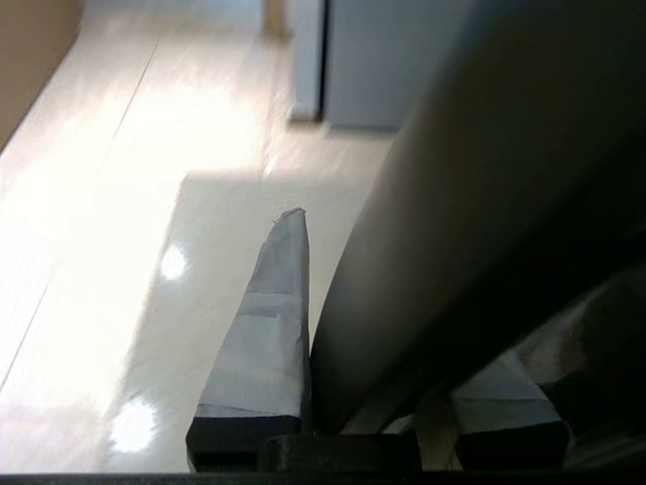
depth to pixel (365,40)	4.1 ft
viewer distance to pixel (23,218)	4.9 ft
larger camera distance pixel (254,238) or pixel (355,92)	Pixel (355,92)
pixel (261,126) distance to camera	6.1 ft
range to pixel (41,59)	6.3 ft
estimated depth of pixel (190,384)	1.0 ft
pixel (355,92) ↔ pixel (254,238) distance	3.5 ft
